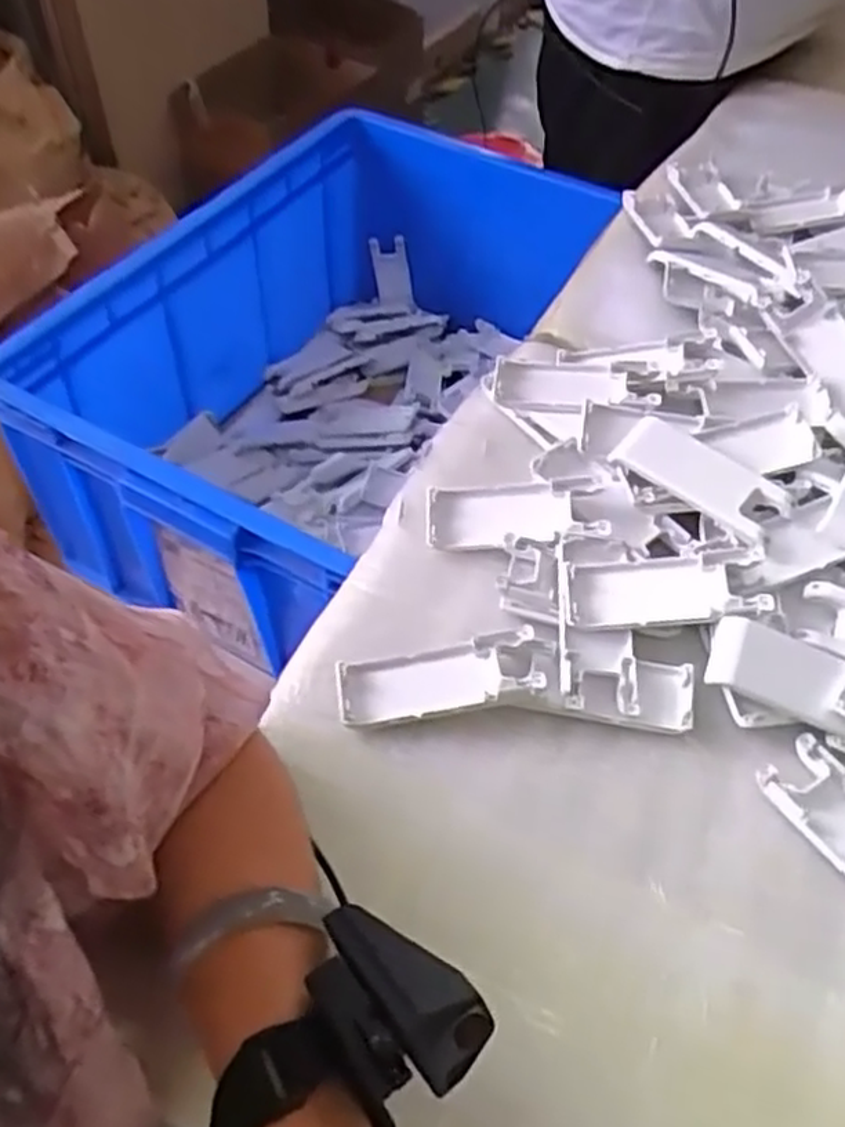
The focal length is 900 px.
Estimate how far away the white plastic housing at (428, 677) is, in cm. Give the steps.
Edge pixels: (338, 700), (534, 662)
Actual size ~ 10.4 cm
Size in pixels = sqrt((534 - 338)**2 + (700 - 662)**2) = 200 px
Distance = focal length * actual size / size in pixels = 900 * 10.4 / 200 = 46.8 cm
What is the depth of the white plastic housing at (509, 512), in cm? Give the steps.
Edge pixels: (426, 521), (572, 512)
Actual size ~ 8.6 cm
Size in pixels = sqrt((572 - 426)**2 + (521 - 512)**2) = 146 px
Distance = focal length * actual size / size in pixels = 900 * 8.6 / 146 = 53.0 cm
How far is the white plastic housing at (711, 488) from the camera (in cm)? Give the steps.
Edge pixels: (634, 424), (785, 516)
Actual size ~ 10.2 cm
Size in pixels = sqrt((785 - 634)**2 + (516 - 424)**2) = 177 px
Distance = focal length * actual size / size in pixels = 900 * 10.2 / 177 = 51.9 cm
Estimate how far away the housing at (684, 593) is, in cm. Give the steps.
Edge pixels: (569, 611), (773, 597)
Actual size ~ 11.0 cm
Size in pixels = sqrt((773 - 569)**2 + (611 - 597)**2) = 204 px
Distance = focal length * actual size / size in pixels = 900 * 11.0 / 204 = 48.5 cm
